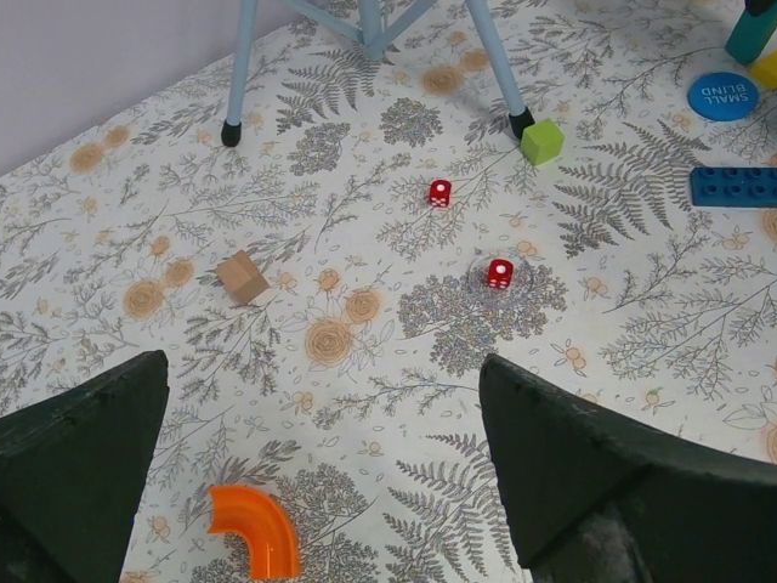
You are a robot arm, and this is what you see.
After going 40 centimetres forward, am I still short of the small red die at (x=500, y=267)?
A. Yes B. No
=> B
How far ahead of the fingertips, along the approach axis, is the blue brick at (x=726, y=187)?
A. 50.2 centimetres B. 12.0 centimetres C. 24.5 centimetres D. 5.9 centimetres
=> C
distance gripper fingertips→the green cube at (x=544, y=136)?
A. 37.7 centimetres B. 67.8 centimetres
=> A
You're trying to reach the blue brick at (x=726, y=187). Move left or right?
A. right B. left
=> A
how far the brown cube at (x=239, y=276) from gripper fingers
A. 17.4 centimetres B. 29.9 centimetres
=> B
